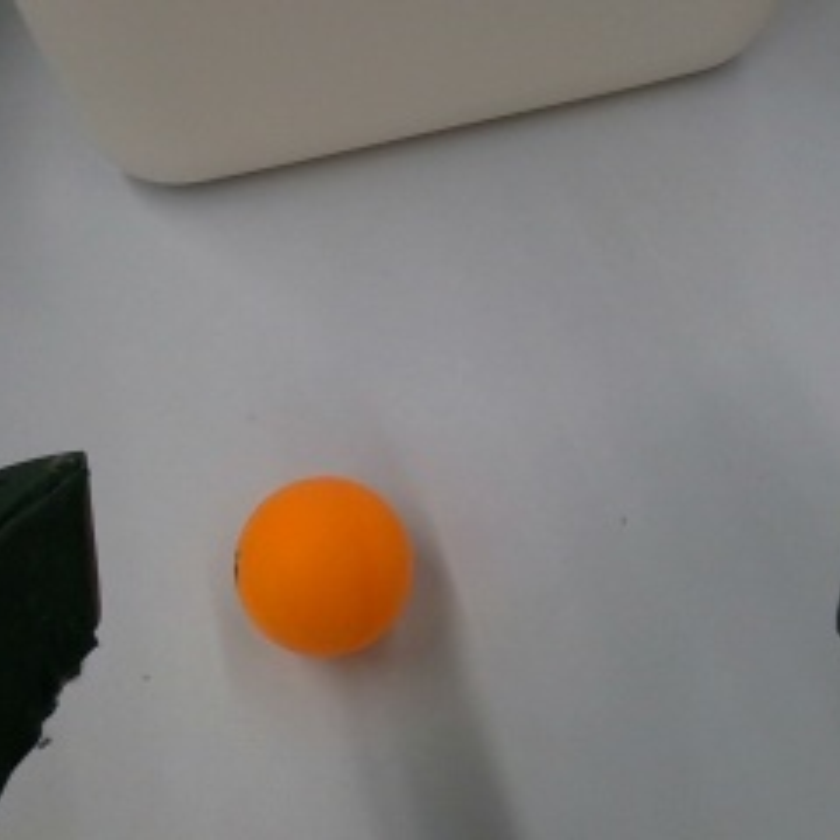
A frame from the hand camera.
To grasp the ball, the gripper must open about 1.5 inches.
From the bin @ column 383, row 71 to the ball @ column 323, row 561 it is 5.9 inches.
The ball is at a depth of 6.3 inches.
